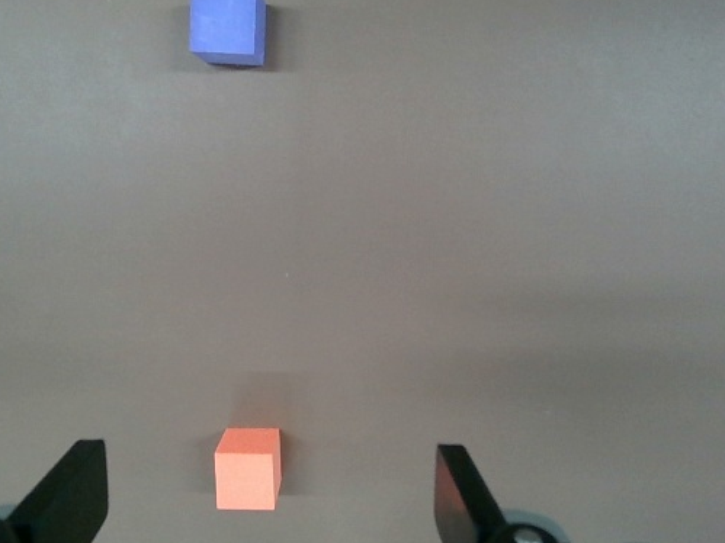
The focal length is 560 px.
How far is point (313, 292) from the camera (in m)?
0.60
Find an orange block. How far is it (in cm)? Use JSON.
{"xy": [249, 450], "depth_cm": 58.4}
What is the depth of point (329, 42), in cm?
56.6
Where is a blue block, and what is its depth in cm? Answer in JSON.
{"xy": [227, 12], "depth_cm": 50.5}
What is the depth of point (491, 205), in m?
0.58
